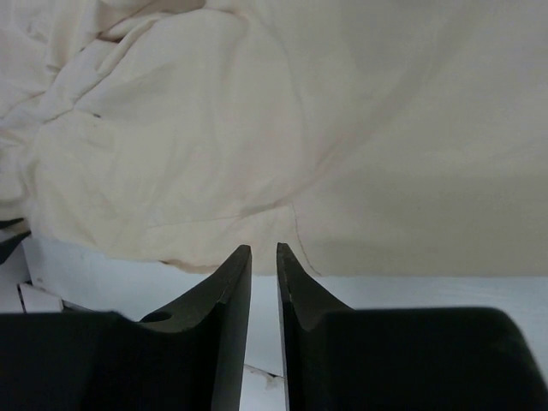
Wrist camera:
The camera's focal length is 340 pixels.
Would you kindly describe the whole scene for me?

A large piece of cream-coloured fabric lies over a pale surface, with folds gathered towards the upper left. The dark jaws of a gripper reach in from the bottom edge, and the lighting is rather dim.

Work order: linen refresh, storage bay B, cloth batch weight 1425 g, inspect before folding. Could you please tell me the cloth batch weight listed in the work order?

The listed cloth batch weight is 1425 g.

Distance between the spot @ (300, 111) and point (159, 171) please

173 mm

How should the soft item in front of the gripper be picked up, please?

Gently pinch a fold or a loose edge of the fabric and lift it slowly so it doesn't snag.

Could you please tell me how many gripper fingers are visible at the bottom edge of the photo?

Two fingers.

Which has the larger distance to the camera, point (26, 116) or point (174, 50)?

Point (26, 116)

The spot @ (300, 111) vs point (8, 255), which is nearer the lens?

The spot @ (300, 111)

